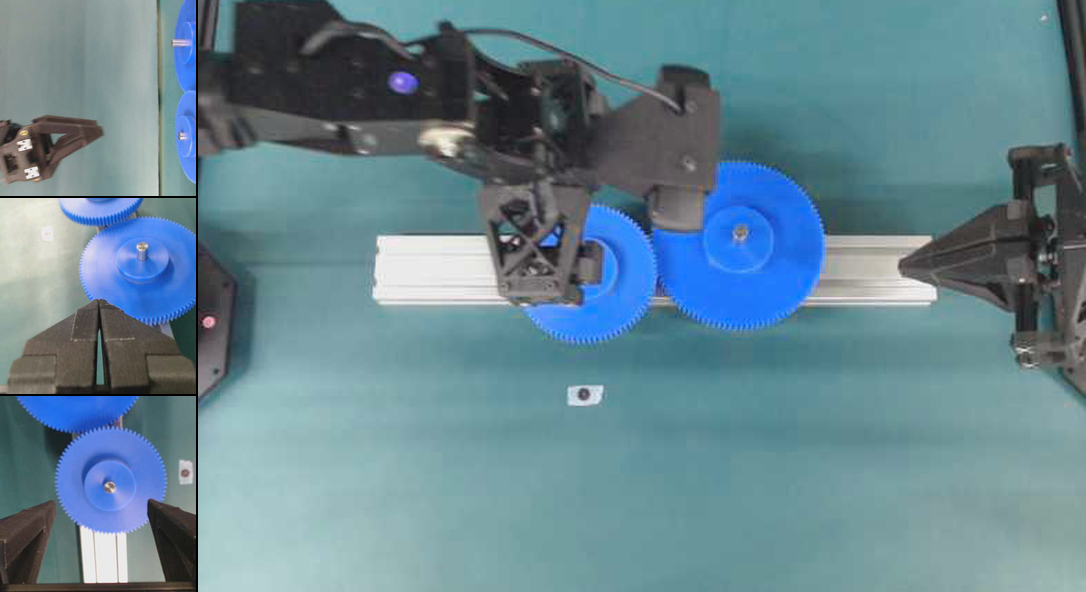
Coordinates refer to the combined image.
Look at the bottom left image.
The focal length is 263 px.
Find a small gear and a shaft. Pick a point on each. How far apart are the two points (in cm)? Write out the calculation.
Small gear: pixel (110, 462), depth ≈ 27.9 cm
Shaft: pixel (109, 486), depth ≈ 28.1 cm
Difference across the image ≈ 2.6 cm
Depth difference = 28.1 − 27.9 = 0.2 cm
Straight-line distance = √(difference across the image² + depth difference²) = √(2.6² + 0.2²) = 2.6 cm
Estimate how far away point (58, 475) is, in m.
0.30
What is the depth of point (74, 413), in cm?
30.1
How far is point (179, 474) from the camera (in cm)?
36.0
